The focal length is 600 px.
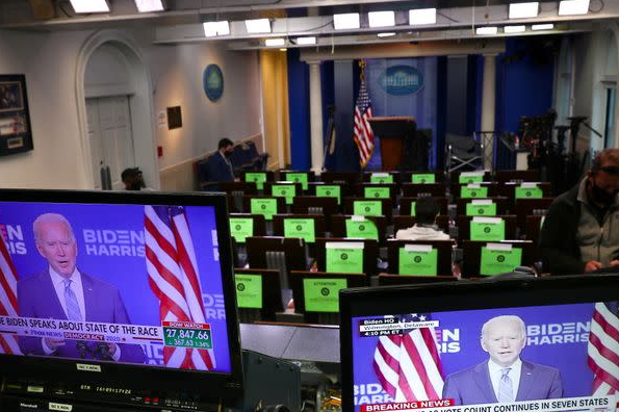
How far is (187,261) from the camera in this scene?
1.28m

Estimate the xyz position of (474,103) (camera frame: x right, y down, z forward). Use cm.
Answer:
(434, -268, 1568)

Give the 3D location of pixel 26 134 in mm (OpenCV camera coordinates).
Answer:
(-3300, -828, 7111)

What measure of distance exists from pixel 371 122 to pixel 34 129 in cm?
835

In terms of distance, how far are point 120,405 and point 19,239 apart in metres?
0.46

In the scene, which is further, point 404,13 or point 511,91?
point 511,91

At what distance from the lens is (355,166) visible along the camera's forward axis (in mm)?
16578

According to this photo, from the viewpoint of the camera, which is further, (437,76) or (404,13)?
(437,76)

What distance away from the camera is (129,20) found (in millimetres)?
6099

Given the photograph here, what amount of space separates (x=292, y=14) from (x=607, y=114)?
799 centimetres

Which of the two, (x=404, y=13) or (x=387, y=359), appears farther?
(x=404, y=13)

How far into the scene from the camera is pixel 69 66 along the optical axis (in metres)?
7.95

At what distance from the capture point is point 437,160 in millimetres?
15952

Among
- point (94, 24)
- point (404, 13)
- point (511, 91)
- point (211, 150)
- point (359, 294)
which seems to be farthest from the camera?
point (511, 91)

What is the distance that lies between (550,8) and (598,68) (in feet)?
14.5

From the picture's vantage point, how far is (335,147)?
54.0 ft

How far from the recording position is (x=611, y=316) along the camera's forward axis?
125cm

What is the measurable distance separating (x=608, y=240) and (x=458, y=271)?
1474 millimetres

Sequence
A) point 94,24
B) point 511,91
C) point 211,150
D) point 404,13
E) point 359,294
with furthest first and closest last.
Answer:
point 511,91
point 211,150
point 404,13
point 94,24
point 359,294

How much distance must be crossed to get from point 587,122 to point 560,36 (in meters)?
3.11

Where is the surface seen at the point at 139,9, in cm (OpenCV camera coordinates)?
(-163, -189, 588)

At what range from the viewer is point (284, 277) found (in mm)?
5069

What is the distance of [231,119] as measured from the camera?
1414 cm
